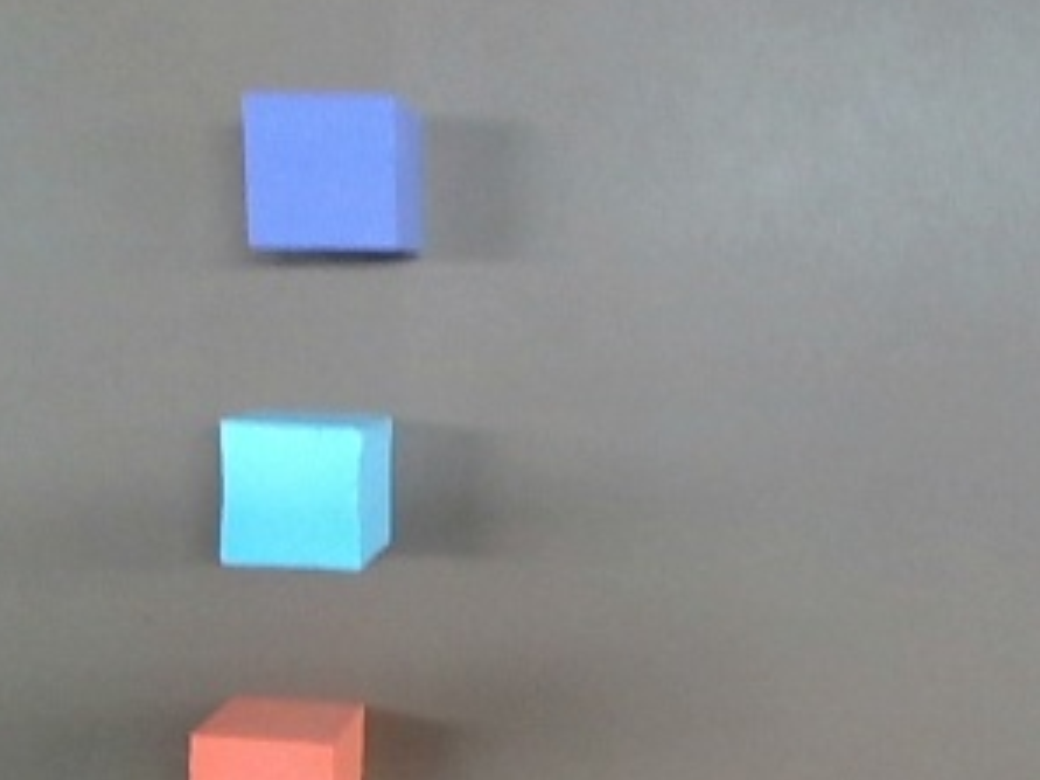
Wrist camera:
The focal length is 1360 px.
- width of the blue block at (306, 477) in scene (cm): 6.8
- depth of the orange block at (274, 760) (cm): 57.4
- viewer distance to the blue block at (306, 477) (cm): 55.3
